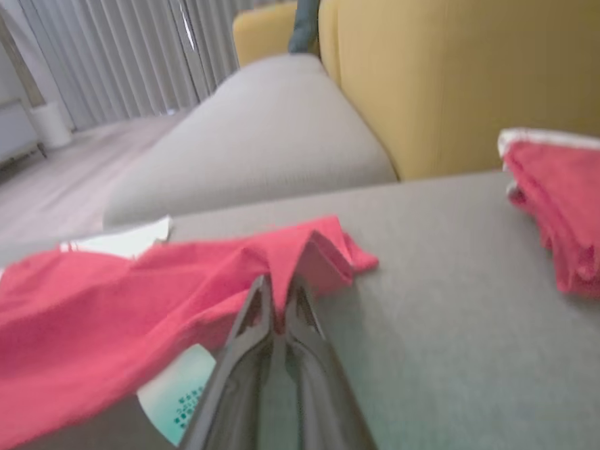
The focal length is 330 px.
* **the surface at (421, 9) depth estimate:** 46 cm
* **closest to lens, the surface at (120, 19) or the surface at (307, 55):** the surface at (307, 55)
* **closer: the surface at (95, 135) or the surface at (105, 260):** the surface at (105, 260)
